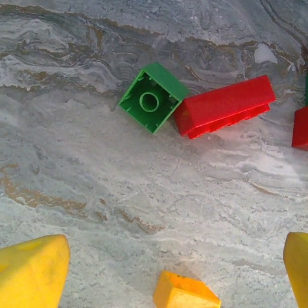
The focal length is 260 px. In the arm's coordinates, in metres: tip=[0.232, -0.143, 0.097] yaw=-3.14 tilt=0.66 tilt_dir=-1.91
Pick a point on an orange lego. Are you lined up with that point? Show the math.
Orange lego: at (185, 295)
Going straight down, the gripper lands at: (144, 224)
Offset right in the picture ≈ 0.019 m
Offset up in the picture ≈ -0.037 m
Picture right, in the arm's axes = (cos(yaw), sin(yaw)) = (cos(-3.14), sin(-3.14)) = (-1.000, -0.002)
Picture up, in the arm's axes = (-sin(yaw), cos(yaw)) = (0.002, -1.000)
Move = offset right · picture right + offset up · picture up = 0.019 · (-1.000, -0.002) + (-0.037) · (0.002, -1.000) = (-0.019, 0.037) m
New position = tip + move = (0.232, -0.143) + (-0.019, 0.037) = (0.213, -0.106) m
Length of the move = √((-0.019)² + 0.037²) = 0.042 m
Lined up (within 0.02 m)? 0.042 ≥ 0.02, so no
